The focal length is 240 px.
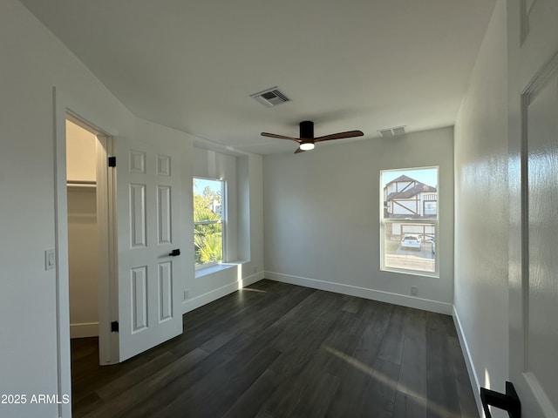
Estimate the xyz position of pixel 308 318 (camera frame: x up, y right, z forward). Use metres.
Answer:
(-1.47, 0.39, 3.22)

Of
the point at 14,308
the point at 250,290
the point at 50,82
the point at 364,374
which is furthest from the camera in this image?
the point at 250,290

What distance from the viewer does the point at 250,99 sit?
2355 mm

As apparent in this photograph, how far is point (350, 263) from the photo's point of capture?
3988 mm

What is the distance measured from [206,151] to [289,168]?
1.55 metres

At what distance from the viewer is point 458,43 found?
61.7 inches

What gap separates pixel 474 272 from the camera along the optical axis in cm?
192

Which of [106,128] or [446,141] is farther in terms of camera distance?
[446,141]

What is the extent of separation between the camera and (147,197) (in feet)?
8.41

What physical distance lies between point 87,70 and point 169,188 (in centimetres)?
128

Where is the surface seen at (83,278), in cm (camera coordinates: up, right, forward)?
(-82, -230, 282)

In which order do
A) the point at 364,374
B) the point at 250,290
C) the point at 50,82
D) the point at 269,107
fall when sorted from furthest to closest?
the point at 250,290 > the point at 269,107 > the point at 364,374 > the point at 50,82

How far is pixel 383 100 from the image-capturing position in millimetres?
2398

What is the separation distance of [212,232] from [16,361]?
3.07 meters

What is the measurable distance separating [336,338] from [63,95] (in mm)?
3254

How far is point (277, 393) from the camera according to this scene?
1929 mm

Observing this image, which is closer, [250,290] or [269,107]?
[269,107]

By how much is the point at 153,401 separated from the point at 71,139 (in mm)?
2797

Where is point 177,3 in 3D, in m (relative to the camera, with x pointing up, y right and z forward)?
(1.07, -0.53, 1.25)

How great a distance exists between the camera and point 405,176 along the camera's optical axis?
358 centimetres

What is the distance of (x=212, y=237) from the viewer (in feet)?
14.1

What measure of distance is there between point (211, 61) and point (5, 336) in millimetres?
1998

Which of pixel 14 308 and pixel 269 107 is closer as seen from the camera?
pixel 14 308
